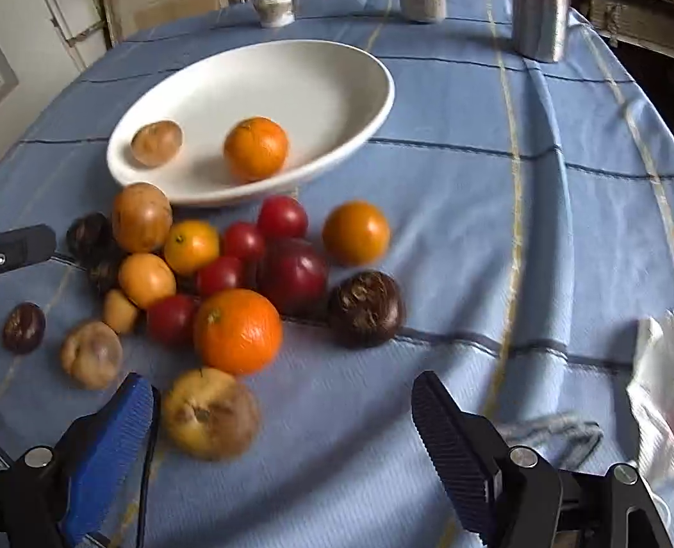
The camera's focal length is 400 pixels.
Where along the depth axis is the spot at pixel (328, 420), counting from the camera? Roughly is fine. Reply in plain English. About 184 mm from the camera.
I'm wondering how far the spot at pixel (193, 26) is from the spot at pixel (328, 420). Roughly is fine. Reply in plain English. Roughly 720 mm.
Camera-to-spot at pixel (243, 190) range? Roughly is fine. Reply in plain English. Roughly 233 mm.
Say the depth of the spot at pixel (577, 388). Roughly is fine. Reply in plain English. Roughly 174 mm.
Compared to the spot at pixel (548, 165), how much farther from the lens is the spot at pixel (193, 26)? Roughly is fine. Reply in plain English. The gap is 338 mm.
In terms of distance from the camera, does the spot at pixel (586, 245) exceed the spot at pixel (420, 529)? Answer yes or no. yes
